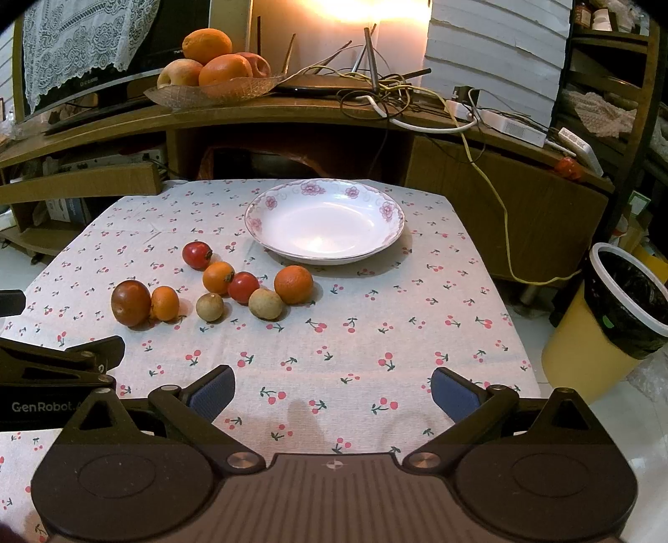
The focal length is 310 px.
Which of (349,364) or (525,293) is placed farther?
(525,293)

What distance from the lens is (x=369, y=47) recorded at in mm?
489

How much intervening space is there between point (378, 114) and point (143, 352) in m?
0.427

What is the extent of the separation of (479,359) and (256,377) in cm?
18.0

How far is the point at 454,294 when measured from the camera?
0.973 ft

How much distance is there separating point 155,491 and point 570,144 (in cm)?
79.1

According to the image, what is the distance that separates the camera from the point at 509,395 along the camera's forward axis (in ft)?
0.259

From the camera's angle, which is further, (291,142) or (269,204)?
(291,142)

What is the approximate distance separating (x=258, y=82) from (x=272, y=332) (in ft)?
1.178

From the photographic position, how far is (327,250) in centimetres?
33.1

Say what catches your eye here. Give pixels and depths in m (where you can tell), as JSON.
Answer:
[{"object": "bin", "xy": [626, 318]}, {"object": "worktop", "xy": [418, 301], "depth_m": 0.288}]

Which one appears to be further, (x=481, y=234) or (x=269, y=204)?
(x=481, y=234)

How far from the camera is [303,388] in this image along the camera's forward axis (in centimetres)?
21.6

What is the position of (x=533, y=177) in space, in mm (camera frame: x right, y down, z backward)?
(341, -202, -431)

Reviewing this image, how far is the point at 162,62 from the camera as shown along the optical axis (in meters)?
0.466

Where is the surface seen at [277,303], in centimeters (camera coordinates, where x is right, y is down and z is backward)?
(-5.0, 0.7, -25.6)

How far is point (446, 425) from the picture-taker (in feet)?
0.639

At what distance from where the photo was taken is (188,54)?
1.153 feet
